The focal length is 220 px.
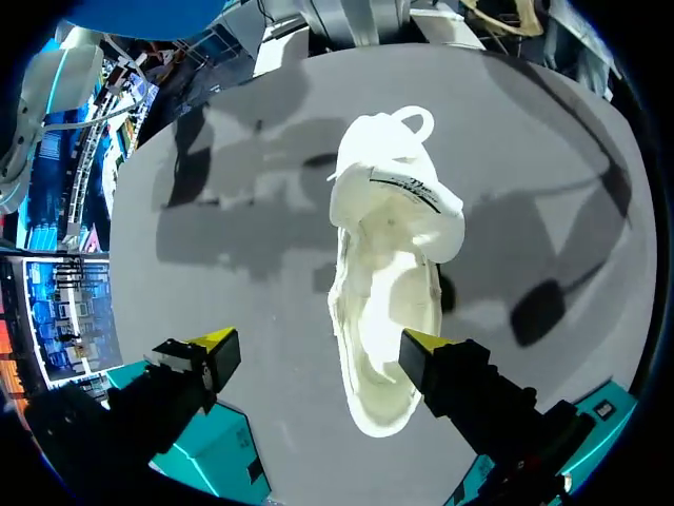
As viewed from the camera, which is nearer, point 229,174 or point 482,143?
point 482,143

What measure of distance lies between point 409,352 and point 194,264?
35.2 centimetres

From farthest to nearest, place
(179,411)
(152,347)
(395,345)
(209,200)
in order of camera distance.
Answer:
(152,347) > (209,200) > (395,345) > (179,411)

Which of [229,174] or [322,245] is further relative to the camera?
[229,174]

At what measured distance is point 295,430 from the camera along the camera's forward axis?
26.3 cm

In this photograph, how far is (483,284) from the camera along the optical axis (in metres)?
0.204

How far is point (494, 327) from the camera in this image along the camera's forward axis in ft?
0.644

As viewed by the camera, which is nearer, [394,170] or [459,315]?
[394,170]

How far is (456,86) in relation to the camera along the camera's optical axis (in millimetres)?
210

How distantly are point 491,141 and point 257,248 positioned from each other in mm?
338

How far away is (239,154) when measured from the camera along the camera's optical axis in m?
0.302

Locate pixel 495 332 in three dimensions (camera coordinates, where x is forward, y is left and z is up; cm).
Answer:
(19.5, -19.4, -9.4)

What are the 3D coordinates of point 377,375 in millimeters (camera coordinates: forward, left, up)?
(151, -37, -95)

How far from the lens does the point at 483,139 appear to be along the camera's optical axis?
203 millimetres

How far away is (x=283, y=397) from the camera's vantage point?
270 mm

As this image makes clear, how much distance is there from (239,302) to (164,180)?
0.329 meters

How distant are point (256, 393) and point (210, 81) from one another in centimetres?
248.5

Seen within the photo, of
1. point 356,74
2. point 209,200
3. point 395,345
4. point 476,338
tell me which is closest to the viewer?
point 395,345

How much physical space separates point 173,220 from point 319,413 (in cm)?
41.5

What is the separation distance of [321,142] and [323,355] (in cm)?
26.8

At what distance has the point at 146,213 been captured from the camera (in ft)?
1.268

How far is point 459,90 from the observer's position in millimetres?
209

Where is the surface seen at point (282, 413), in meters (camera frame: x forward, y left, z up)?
(0.270, 0.072, -0.246)
